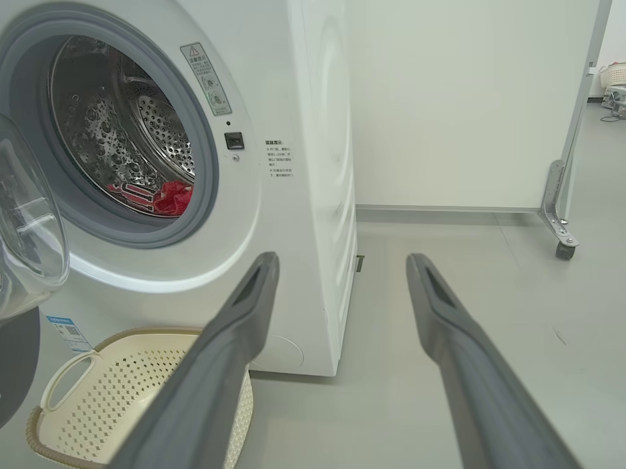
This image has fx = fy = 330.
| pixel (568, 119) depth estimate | 82 centimetres |
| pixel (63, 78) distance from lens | 52 centimetres |
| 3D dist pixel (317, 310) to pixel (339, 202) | 19 centimetres |
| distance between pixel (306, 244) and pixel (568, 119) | 84 centimetres |
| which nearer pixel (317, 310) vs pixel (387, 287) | pixel (317, 310) |
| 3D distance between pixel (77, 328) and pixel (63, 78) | 42 centimetres |
